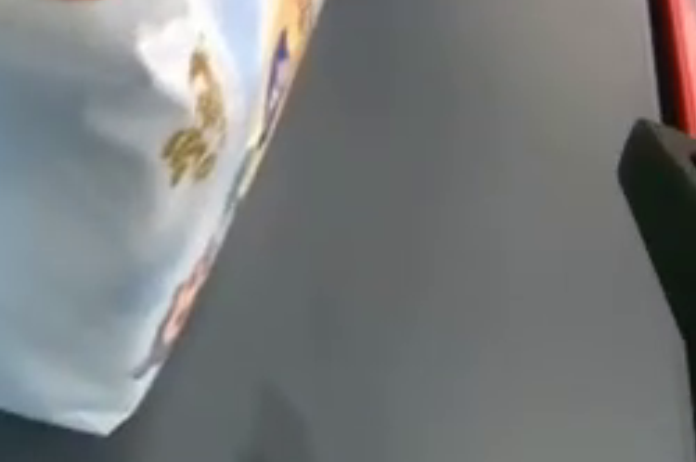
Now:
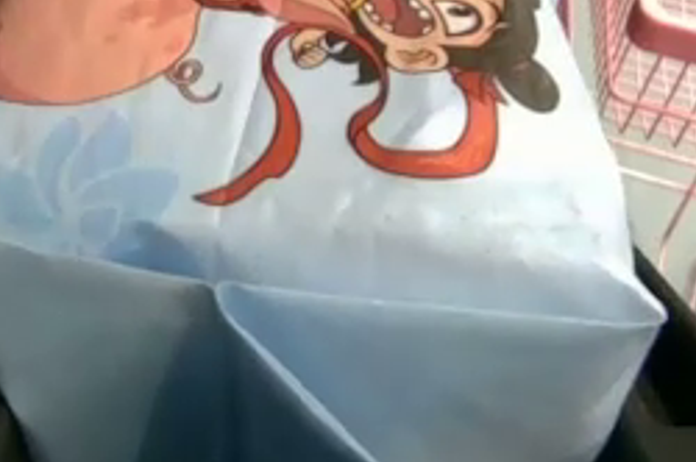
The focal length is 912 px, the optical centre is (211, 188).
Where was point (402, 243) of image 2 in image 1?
moved
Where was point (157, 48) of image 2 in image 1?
moved
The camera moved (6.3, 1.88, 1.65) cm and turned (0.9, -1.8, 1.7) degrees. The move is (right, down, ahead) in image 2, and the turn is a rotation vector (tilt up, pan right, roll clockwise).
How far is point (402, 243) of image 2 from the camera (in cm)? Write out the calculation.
In image 1: it moved, so can't triangulate
Depth ≈ 7.2 cm
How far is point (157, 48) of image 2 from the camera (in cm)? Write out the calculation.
In image 1: it moved, so can't triangulate
Depth ≈ 8.7 cm
